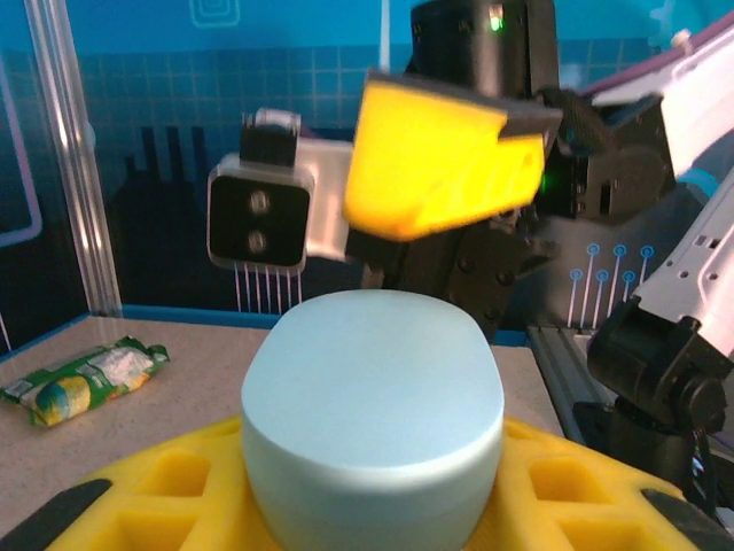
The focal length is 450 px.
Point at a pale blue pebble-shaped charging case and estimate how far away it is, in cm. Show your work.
Position in the image: (373, 398)
Endpoints: (243, 420), (501, 420)
Size in the image = 501 − 243 = 258 px
Actual size ≈ 3.5 cm
Distance from the camera = focal length × actual size / size in the image = 450 × 3.5 / 258 = 6.1 cm
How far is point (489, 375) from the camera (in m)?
0.07
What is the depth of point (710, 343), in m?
0.32
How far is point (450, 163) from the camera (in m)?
0.10
